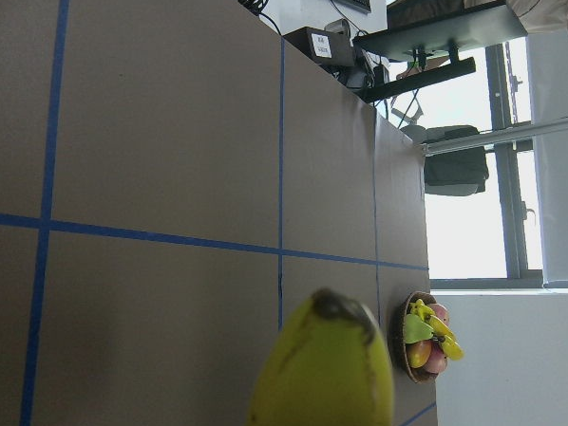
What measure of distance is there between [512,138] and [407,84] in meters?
0.362

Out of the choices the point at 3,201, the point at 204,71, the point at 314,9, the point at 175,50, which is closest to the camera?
the point at 3,201

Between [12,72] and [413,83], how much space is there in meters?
1.014

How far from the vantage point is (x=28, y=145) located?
0.425 metres

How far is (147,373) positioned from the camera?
50.8 centimetres

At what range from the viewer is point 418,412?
1174 millimetres

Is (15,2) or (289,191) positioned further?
(289,191)

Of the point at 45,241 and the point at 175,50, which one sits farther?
the point at 175,50

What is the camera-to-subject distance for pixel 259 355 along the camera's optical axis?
2.211ft

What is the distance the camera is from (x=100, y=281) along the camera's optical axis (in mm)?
472

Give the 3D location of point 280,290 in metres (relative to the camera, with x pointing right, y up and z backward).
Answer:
(-0.006, -0.130, -0.736)

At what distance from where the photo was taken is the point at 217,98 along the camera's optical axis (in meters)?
0.654

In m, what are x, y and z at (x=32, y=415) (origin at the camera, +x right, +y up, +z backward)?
(-0.230, -0.186, -0.403)

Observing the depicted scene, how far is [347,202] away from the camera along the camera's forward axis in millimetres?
968

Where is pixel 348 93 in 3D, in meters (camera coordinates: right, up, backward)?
(0.149, 0.278, -1.023)

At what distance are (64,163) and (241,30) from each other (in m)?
0.394

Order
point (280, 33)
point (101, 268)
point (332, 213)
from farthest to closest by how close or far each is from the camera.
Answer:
1. point (280, 33)
2. point (332, 213)
3. point (101, 268)

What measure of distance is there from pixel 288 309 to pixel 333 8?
0.900m

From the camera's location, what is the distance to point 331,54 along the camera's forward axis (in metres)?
1.064

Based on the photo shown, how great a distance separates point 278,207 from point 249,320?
199 millimetres

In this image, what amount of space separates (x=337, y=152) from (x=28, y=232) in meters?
0.661

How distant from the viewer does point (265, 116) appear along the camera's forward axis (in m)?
0.749

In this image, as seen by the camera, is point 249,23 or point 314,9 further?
point 314,9
